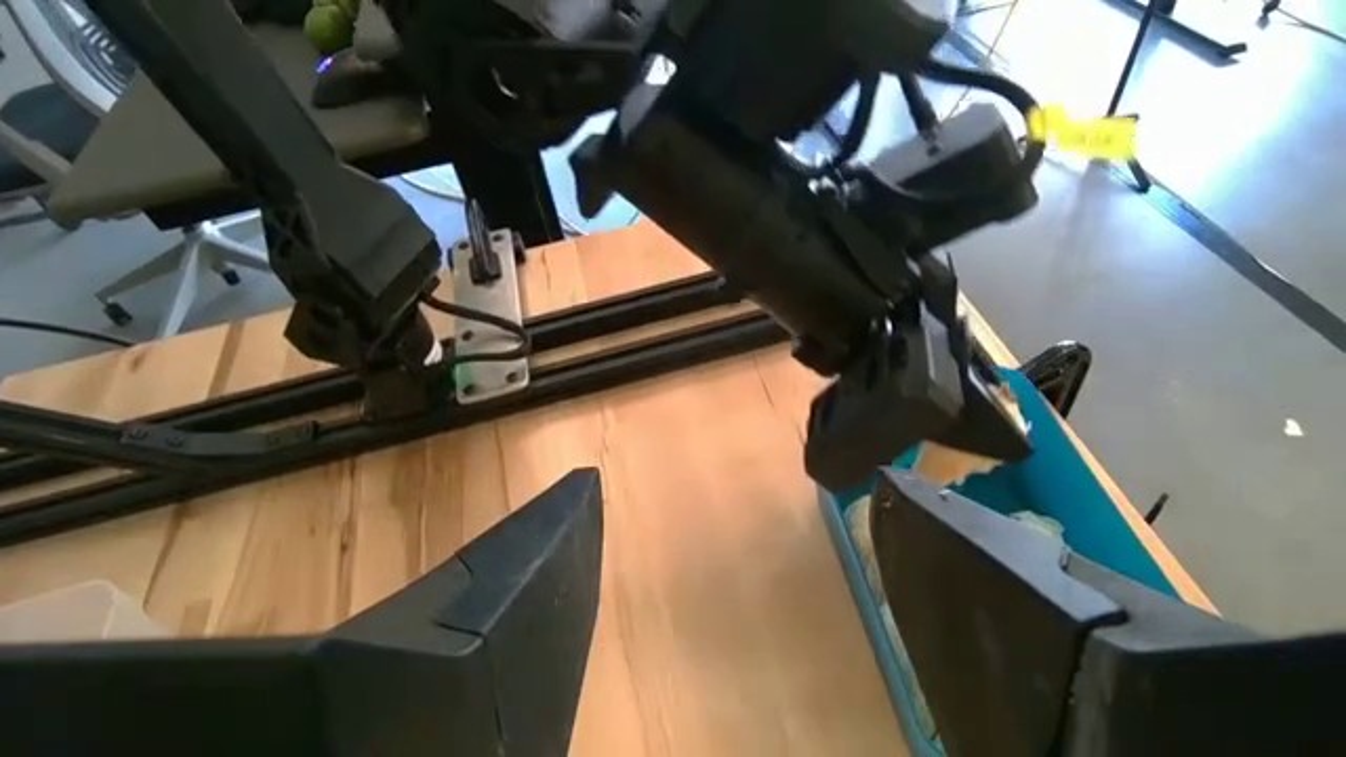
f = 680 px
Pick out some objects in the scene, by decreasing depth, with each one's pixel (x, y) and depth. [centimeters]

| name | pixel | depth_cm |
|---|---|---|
| teal plastic bin | [1054, 482] | 36.0 |
| white plastic container | [91, 610] | 35.2 |

